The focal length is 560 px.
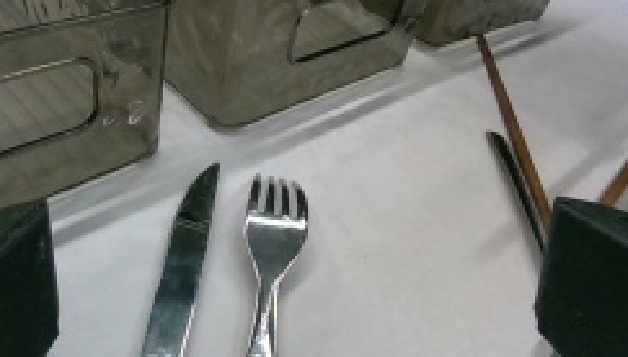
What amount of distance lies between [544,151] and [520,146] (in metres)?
0.016

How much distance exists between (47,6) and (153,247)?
0.156 m

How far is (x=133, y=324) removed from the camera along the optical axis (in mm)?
187

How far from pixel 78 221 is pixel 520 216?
20.3 centimetres

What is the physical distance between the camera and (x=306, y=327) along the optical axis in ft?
0.671

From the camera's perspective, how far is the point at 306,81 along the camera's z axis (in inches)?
11.52

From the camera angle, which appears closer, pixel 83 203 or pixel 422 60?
pixel 83 203

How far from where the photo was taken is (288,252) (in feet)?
0.702

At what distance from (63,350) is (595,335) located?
15.4 cm

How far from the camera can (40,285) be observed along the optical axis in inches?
3.24

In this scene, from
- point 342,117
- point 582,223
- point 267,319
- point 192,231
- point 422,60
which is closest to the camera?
point 582,223

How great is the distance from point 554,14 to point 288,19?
0.322m

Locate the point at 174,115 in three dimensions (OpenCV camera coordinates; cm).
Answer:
(-7.0, -3.2, 27.6)

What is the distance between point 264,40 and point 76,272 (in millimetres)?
126

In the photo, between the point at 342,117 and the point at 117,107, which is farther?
the point at 342,117

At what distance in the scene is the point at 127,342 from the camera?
0.597 feet

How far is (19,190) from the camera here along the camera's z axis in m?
0.200

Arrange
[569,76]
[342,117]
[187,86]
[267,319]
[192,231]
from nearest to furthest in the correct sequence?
[267,319] < [192,231] < [187,86] < [342,117] < [569,76]

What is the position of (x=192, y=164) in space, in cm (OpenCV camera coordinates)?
(-5.6, -0.6, 25.3)

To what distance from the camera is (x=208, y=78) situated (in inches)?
10.23

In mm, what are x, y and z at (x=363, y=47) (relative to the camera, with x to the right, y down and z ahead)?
(26, -71, 311)

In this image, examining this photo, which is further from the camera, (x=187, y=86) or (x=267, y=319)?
(x=187, y=86)

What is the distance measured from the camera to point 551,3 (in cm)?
50.1
